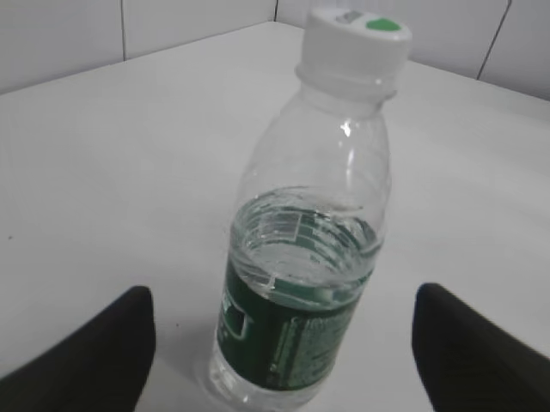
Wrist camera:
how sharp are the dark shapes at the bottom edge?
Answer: they're blurry and out of focus
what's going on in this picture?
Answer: a clear plastic bottle partly filled with liquid stands on a white surface, with two dark gripper fingers at the bottom of the view.
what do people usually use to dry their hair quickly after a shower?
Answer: a hair dryer
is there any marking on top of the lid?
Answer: yes, a green mark and a grey one
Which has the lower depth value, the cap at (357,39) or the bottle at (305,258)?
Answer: cap
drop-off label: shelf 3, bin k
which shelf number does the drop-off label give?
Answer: shelf 3
